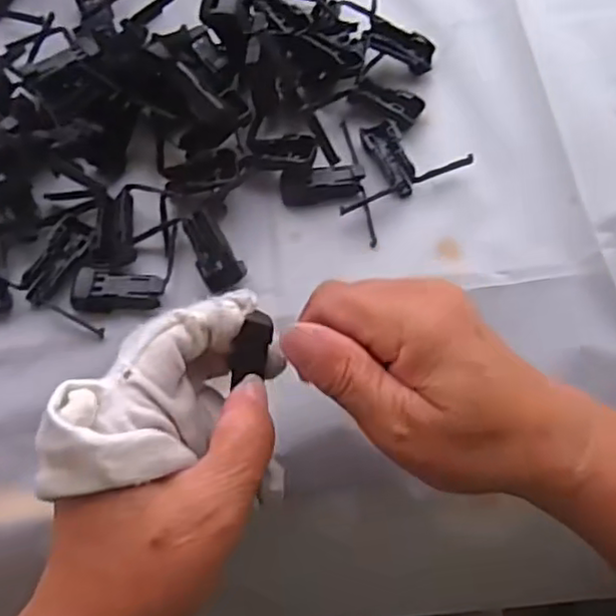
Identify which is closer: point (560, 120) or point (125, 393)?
point (125, 393)

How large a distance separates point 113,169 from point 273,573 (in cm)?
24.8

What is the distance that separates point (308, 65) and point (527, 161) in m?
0.154

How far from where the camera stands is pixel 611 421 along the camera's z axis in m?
0.255

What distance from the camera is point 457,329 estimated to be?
0.234 meters

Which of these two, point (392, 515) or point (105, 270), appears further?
point (392, 515)

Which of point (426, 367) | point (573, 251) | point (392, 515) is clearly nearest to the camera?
point (426, 367)

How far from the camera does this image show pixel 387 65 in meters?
0.410

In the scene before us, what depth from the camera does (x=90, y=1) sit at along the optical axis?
425mm

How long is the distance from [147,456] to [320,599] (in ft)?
0.686

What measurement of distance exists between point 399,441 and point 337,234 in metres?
0.160

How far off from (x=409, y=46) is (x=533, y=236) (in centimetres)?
14.9

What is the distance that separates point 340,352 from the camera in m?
0.237

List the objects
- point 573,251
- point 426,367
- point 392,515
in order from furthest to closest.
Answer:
point 392,515 → point 573,251 → point 426,367

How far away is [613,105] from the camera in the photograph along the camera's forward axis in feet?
1.240

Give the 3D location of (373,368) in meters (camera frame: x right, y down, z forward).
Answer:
(0.024, 0.022, 0.238)

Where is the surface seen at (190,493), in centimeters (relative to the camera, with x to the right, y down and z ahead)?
(-3.8, 6.1, 22.9)

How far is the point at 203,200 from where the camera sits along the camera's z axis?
354mm

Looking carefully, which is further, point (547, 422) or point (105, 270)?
point (105, 270)

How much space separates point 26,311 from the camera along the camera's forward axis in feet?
1.165

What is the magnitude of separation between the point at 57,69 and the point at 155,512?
0.273 metres

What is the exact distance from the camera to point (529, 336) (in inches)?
13.20

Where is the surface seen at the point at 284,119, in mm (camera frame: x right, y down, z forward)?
(-14, -118, 399)
